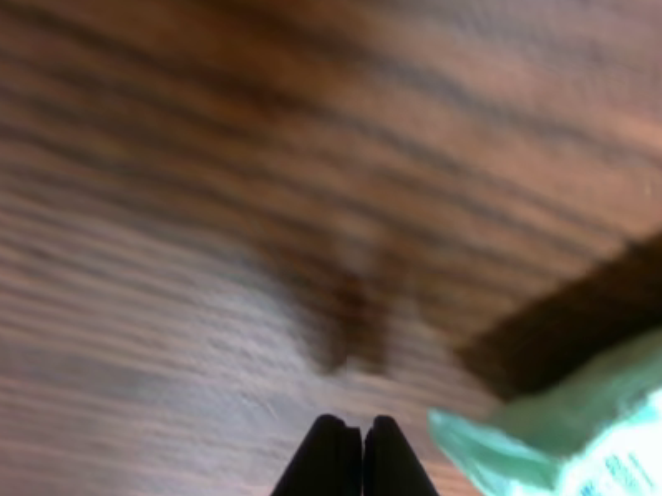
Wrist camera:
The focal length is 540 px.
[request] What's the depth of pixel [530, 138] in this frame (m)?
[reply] 0.081
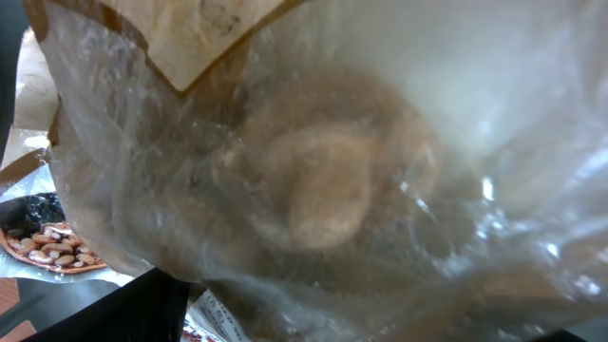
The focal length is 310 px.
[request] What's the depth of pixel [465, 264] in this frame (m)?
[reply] 0.086
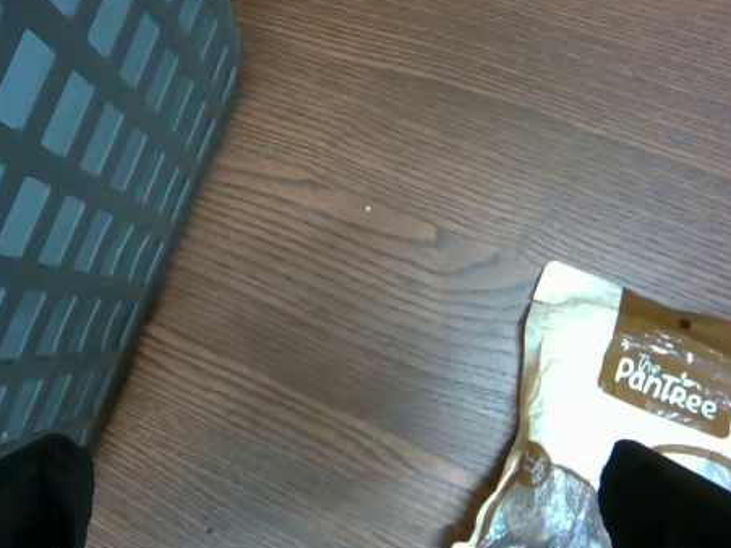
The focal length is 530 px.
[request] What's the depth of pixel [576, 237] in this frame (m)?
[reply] 0.316
